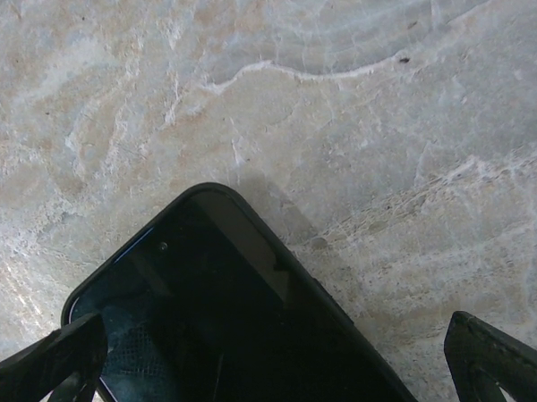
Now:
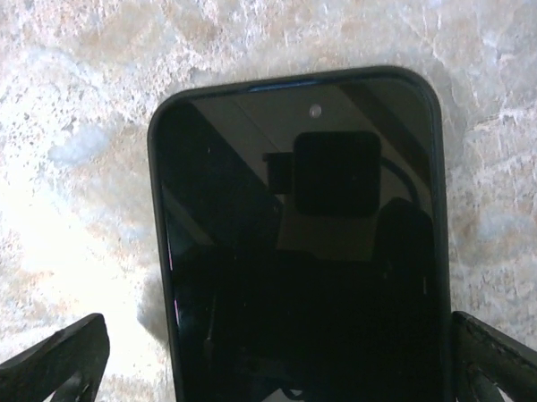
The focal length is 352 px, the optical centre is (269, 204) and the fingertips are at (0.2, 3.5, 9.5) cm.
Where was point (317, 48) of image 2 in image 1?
[152, 199]
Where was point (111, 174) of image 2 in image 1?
out of view
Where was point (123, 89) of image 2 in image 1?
[13, 228]
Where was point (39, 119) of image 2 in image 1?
out of view
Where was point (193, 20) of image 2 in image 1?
[68, 177]
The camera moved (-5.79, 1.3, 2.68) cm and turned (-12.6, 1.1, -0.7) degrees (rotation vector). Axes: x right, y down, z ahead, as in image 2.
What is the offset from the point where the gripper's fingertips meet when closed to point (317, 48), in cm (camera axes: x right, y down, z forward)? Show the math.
Same point in image 1: (152, 199)
Lens distortion: small
Corrected for the turn = (152, 199) rotated by (12.6, -1.1, 0.7) degrees = (142, 118)
Disparity in x = 142 − 317 = -175 px
Pixels from centre = 142 − 269 = -127 px
Depth = (focal length × move right − pixels from centre × move ahead) ÷ disparity = (352 × (-5.79) − (-127) × 2.68) ÷ (-175) = (-2038.08 − (-340.36)) ÷ (-175) = -1697.72 ÷ (-175) = 9.7 cm
Right of the camera = (x − centre x) × depth ÷ focal length = (317 − 269) × 9.7 ÷ 352 = 1.3 cm
Down from the camera = (y − centre y) × depth ÷ focal length = (48 − 204) × 9.7 ÷ 352 = -4.3 cm
Offset = (right, down, depth) − fingertips = (1.3, -4.3, 9.7) − (0.2, 3.5, 9.5) = (1.1, -7.8, 0.2) cm
If I closed now, would that point be between the fingertips? no
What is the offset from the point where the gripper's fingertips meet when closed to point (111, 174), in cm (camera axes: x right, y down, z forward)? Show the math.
Same point in image 1: out of view, so can't triangulate
Depth ≈ 10.6 cm
Right of the camera = (x − centre x) × depth ÷ focal length = (111 − 269) × 10.6 ÷ 352 = -4.8 cm
Down from the camera = (y − centre y) × depth ÷ focal length = (174 − 204) × 10.6 ÷ 352 = -0.9 cm
Offset = (right, down, depth) − fingertips = (-4.8, -0.9, 10.6) − (0.2, 3.5, 9.5) = (-5.0, -4.4, 1.1) cm
If I closed now, would that point be between the fingertips? no
